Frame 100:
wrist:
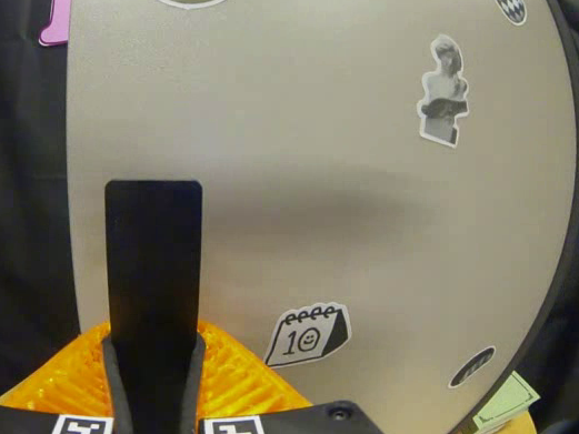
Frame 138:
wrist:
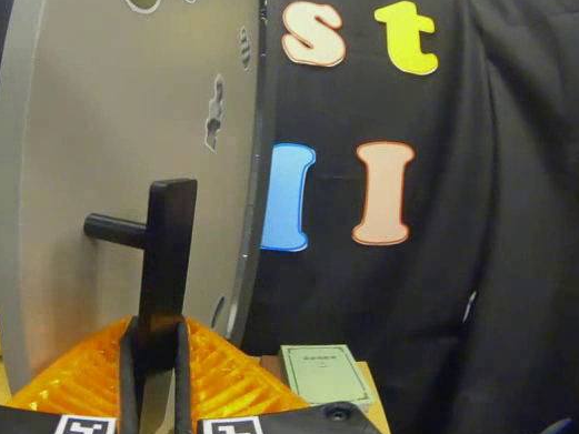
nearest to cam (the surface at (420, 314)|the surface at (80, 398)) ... The surface at (80, 398)
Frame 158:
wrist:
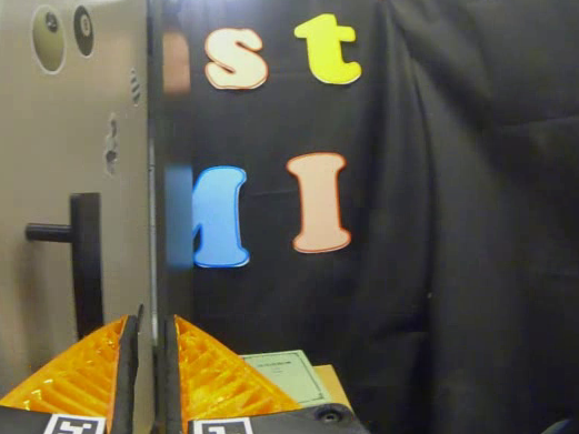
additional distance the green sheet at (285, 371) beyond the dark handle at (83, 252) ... 56.8 cm
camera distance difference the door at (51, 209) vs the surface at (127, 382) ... 5.8 cm
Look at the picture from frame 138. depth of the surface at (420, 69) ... 86.1 cm
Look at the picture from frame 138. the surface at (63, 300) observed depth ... 10.3 cm
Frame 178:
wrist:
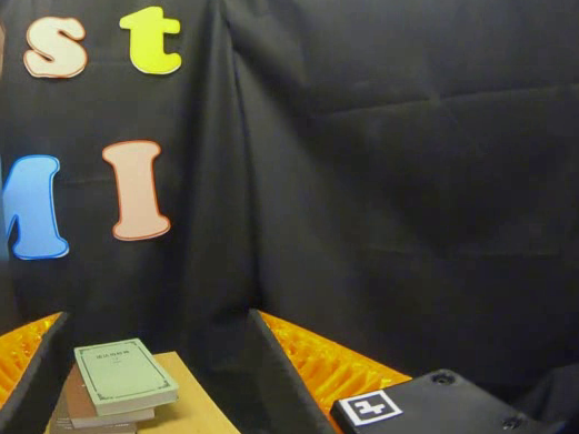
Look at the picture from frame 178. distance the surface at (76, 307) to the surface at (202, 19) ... 102.8 cm
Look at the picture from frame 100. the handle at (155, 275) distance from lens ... 11.2 cm
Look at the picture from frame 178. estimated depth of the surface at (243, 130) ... 92.8 cm
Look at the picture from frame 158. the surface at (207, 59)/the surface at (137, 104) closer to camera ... The surface at (137, 104)
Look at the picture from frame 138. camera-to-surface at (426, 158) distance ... 88.0 cm
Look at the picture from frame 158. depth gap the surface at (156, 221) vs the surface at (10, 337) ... 32.0 cm
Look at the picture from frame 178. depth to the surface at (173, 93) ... 86.8 cm
